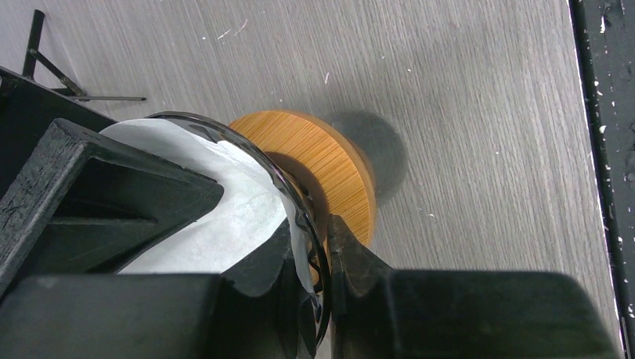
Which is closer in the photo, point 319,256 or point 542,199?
point 319,256

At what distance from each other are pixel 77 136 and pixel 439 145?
245 mm

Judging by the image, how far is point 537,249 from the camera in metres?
0.263

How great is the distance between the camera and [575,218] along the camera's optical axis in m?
0.247

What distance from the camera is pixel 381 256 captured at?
0.320 metres

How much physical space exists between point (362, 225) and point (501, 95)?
163 mm

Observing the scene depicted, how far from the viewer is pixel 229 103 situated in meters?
0.344

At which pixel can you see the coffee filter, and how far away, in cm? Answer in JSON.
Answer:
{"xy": [223, 216], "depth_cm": 15.8}

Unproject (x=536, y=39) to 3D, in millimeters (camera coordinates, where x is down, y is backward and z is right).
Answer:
(-96, -228, 150)

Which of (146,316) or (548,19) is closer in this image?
(146,316)

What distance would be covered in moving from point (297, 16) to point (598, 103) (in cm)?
23.5

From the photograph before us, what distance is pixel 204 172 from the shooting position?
14.4 cm

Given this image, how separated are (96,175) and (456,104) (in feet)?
0.793

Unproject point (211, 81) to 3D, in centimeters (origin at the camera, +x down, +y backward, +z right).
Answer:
(-10.0, -34.6, -10.9)

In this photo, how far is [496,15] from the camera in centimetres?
23.4

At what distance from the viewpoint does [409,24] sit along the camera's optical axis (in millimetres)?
258

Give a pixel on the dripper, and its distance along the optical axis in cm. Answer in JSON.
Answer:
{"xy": [325, 157], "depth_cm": 16.2}

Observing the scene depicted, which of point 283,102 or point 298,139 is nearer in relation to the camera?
point 298,139

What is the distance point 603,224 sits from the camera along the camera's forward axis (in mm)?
241
